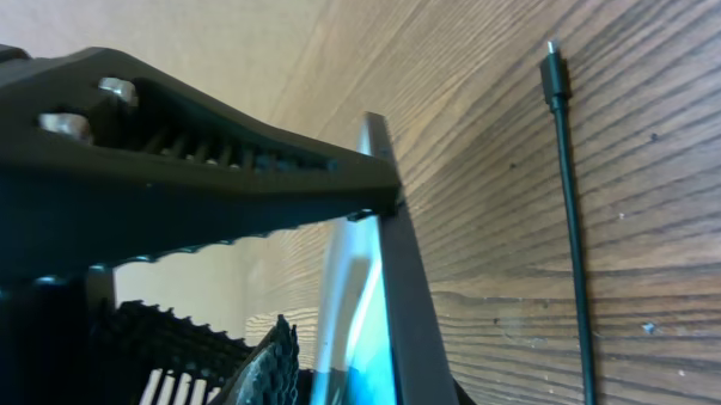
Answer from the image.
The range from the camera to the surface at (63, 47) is 558 mm.
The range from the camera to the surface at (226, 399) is 61 mm.
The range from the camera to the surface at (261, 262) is 735 mm.
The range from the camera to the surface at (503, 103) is 212 mm.
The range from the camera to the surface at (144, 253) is 59 mm.
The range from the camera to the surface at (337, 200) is 74 mm.
